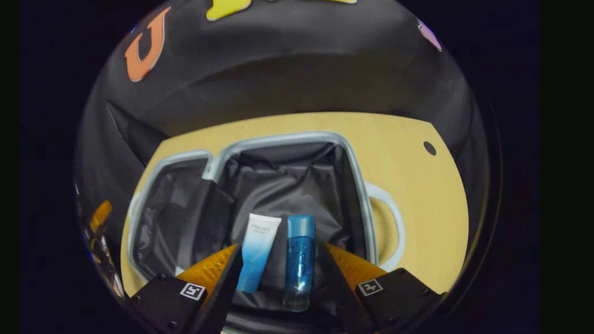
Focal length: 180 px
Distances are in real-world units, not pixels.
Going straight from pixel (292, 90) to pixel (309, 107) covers 9 cm.
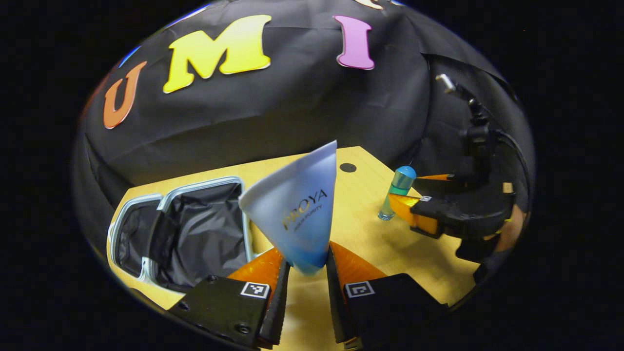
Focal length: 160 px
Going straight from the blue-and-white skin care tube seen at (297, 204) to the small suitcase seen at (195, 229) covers 33 cm.
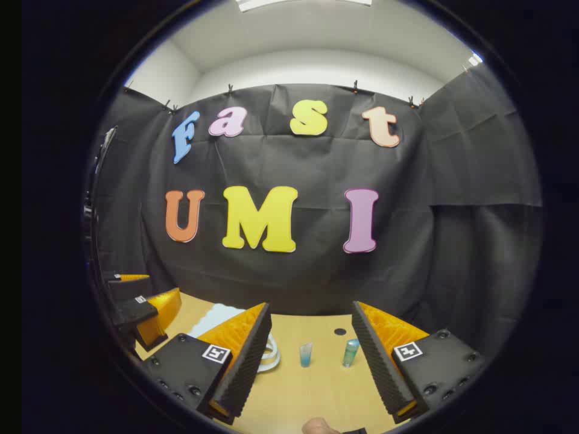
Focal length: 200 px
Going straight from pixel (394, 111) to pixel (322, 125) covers 43 cm.
